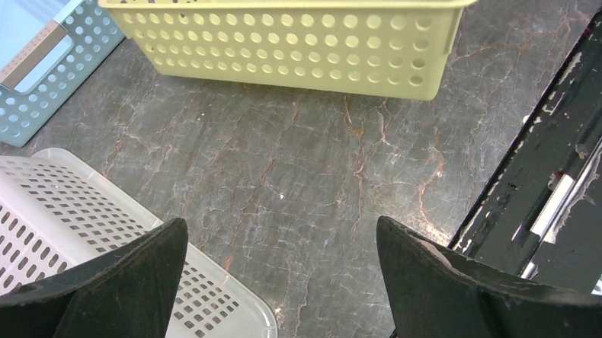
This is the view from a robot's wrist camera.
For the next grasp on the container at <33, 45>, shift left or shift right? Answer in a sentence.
Aligning the TCP with the container at <33, 45> requires a shift to the left.
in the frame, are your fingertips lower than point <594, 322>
No.
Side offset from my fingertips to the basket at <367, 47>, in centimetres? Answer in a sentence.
The lateral move that lines the hand up with the basket at <367, 47> is 6.5 centimetres to the right.
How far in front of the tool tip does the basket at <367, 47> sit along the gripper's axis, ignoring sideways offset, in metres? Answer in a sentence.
The along-axis distance from the fingertips to the basket at <367, 47> works out to 0.153 metres.
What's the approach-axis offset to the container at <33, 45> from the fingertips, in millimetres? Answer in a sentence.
For the fingertips to be even with the container at <33, 45>, the arm must advance 226 millimetres.
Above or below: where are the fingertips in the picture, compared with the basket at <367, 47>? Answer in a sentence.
The fingertips appear below the basket at <367, 47> in the picture.
